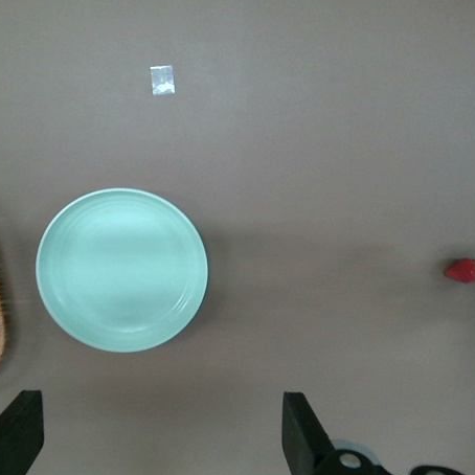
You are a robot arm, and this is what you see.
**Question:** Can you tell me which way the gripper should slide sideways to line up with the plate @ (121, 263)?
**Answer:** left

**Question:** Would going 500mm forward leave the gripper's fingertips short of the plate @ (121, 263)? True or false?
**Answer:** false

